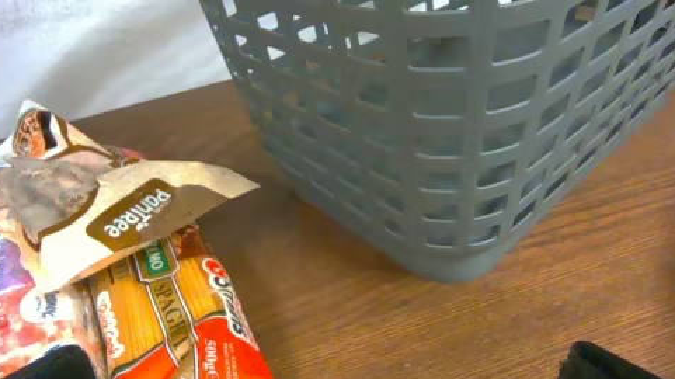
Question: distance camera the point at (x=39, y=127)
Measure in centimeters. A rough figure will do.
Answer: It's about 38 centimetres away.

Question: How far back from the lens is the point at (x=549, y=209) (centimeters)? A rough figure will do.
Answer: It's about 32 centimetres away.

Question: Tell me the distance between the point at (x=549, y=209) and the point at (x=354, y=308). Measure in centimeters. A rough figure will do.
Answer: About 16 centimetres, straight-line.

